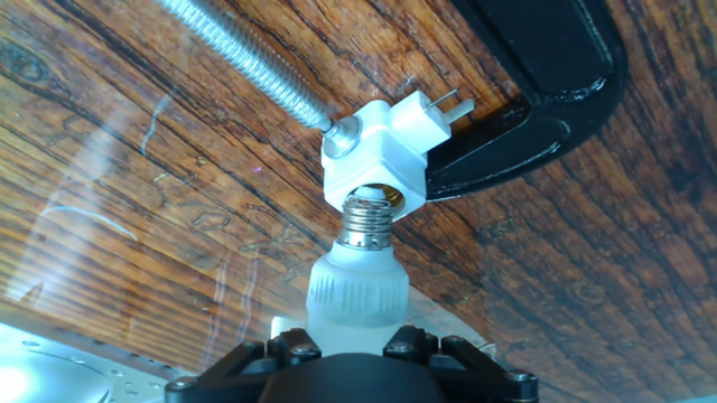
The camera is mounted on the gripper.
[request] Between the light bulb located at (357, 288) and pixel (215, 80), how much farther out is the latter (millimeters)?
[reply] The range offset of pixel (215, 80) beyond the light bulb located at (357, 288) is 51 mm.
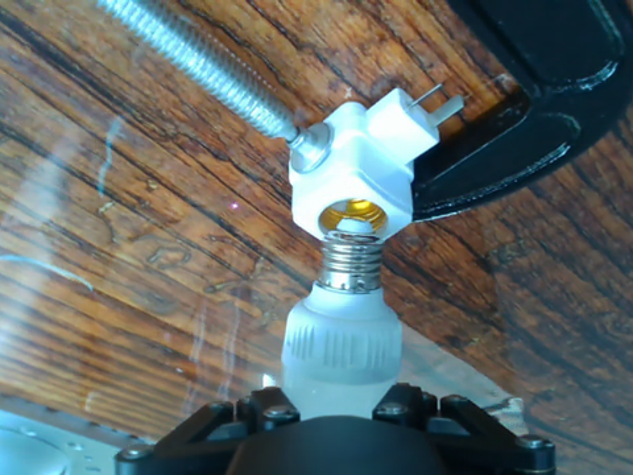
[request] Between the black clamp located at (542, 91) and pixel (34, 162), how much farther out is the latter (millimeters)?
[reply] The range offset of pixel (34, 162) beyond the black clamp located at (542, 91) is 63 mm.
